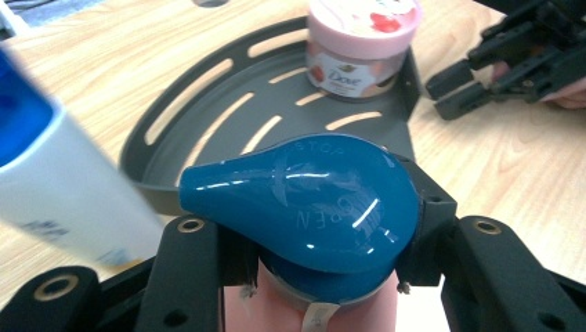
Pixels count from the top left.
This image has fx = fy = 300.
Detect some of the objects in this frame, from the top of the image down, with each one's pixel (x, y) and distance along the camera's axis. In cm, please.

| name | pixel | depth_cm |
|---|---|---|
| pink cosmetic jar | [355, 49] | 24.1 |
| gray slotted tray | [231, 101] | 28.9 |
| white bottle | [57, 187] | 9.0 |

